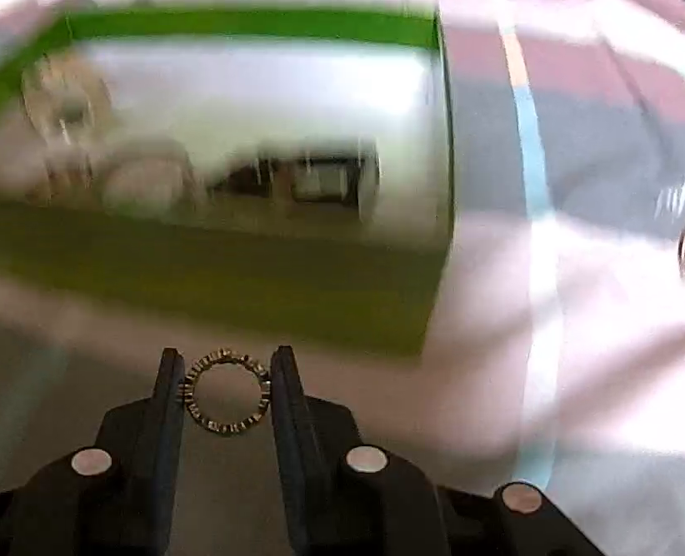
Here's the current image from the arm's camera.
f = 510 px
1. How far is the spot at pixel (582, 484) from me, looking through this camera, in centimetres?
17.3 centimetres
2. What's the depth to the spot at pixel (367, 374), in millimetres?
204 millimetres
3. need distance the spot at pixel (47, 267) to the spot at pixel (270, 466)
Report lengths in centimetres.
13.2 centimetres
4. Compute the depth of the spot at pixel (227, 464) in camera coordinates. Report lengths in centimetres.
17.8 centimetres
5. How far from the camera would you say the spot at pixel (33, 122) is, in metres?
0.290 metres
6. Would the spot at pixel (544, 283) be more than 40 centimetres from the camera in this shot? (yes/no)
No
